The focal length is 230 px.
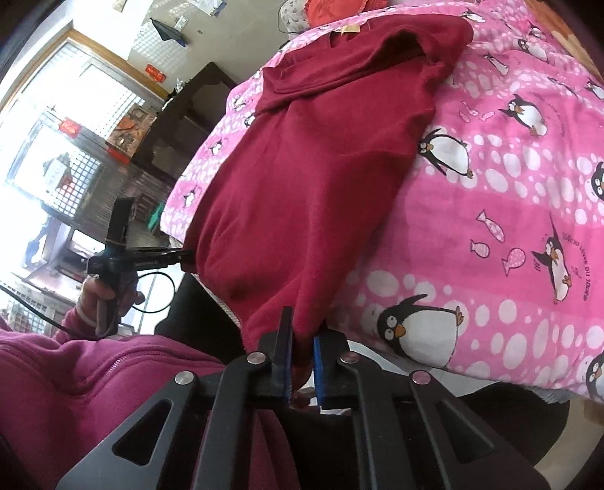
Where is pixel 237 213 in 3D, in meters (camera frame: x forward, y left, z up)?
(0.275, 0.080, 0.049)

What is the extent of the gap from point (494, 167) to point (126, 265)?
1.281 feet

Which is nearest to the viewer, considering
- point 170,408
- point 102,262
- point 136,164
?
point 170,408

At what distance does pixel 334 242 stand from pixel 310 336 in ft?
0.16

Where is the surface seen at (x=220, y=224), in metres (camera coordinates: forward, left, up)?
(0.284, 0.105, 0.036)

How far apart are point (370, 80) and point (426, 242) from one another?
22.6 centimetres

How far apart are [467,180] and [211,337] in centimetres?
35.9

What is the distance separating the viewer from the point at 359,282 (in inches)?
5.40

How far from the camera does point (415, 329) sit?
0.373 ft

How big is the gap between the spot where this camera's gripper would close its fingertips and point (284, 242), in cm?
9.8

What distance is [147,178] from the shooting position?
1.90 meters

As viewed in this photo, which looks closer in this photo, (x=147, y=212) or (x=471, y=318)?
(x=471, y=318)

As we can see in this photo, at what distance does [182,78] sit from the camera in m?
1.57

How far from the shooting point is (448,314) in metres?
0.11

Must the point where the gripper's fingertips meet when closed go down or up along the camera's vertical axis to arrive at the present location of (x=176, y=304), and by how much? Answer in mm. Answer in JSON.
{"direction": "down", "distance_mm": 50}

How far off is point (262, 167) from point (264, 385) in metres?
0.27

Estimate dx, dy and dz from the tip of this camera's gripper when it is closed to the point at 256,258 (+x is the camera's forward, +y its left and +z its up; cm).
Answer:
(9.1, 4.5, 3.2)

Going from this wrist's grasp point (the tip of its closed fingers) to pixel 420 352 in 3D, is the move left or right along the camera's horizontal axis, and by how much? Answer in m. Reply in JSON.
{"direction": "right", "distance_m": 0.065}

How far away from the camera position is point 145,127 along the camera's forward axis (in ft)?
5.11

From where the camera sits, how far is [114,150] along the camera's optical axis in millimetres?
1463

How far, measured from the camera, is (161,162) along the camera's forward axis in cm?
190.0

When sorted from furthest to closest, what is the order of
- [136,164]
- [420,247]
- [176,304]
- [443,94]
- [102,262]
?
[136,164], [176,304], [102,262], [443,94], [420,247]

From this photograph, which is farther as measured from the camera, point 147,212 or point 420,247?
point 147,212

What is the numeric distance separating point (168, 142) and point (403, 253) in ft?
5.81

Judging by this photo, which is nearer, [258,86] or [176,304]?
[176,304]

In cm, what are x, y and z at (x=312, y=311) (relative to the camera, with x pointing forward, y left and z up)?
(10.5, -0.4, -2.7)

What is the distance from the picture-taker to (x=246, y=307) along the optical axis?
8.67 inches
